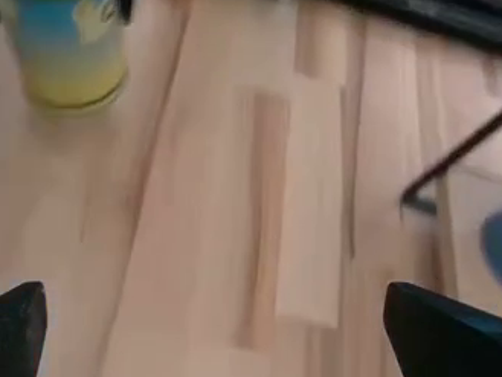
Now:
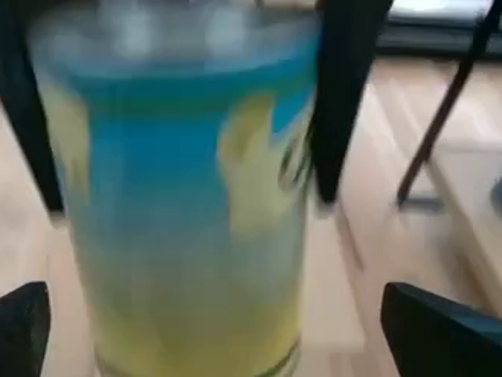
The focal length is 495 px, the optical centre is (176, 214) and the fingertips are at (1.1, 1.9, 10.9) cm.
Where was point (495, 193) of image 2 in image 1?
[483, 227]
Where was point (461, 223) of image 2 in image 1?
[446, 236]
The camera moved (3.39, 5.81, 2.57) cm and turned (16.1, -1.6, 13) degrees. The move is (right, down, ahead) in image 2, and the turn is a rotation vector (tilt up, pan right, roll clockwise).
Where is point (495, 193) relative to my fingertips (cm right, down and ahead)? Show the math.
In image 1: (483, 227)
Lens distortion: small
With the camera's turn undone = (483, 227) rotated by (-16.1, 1.6, -13) degrees = (522, 295)
Shift in y = 295 - 193 = 102 px
Pixels from centre = 295 - 214 = 81 px
Depth = (focal length · move down - pixels from centre · move ahead) / shift = (495 · 5.81 - 81 · 2.57) / 102 = (2875.95 - 208.17) / 102 = 2667.78 / 102 = 26.2 cm
Right of the camera ≈ 17.1 cm
Down from the camera ≈ -1.2 cm
From the fingertips = (right, down, depth) - fingertips = (17.1, -1.2, 26.2) - (1.1, 1.9, 10.9) = (16.0, -3.1, 15.3) cm
Would closing now pinch that exact spot? no
